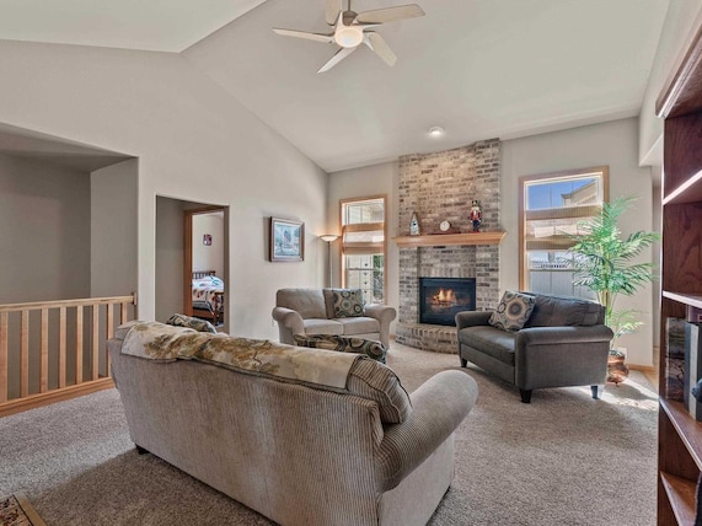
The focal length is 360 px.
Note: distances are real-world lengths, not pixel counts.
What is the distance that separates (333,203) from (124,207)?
3.52 meters

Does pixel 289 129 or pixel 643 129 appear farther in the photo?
pixel 289 129

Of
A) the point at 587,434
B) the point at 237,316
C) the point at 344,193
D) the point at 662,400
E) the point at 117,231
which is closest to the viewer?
the point at 662,400

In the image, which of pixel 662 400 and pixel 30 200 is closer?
pixel 662 400

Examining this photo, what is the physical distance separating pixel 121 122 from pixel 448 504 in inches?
163

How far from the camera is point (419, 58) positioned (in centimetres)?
377

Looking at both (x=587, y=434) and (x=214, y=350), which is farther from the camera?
(x=587, y=434)

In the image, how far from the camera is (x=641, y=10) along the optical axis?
9.87 feet

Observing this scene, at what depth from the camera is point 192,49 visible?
12.9 feet

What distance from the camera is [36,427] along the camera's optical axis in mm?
2597

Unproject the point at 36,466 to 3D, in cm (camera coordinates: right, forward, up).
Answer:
(-187, 209, -121)

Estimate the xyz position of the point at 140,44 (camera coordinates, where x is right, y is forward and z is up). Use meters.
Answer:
(-2.05, 3.47, 2.13)

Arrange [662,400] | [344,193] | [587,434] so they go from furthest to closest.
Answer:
[344,193]
[587,434]
[662,400]

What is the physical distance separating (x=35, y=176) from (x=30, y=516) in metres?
3.81

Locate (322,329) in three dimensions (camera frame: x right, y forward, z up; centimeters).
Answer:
(-34, 435, -80)

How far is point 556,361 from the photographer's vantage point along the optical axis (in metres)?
3.21

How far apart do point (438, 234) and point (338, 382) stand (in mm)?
4403

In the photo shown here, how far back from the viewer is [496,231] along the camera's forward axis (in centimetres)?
495

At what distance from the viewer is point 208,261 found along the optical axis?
28.8 feet

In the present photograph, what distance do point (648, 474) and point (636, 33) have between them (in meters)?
3.43

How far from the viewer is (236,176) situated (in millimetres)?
4862

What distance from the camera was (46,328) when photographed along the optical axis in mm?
3020

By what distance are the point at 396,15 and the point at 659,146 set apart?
2.70m
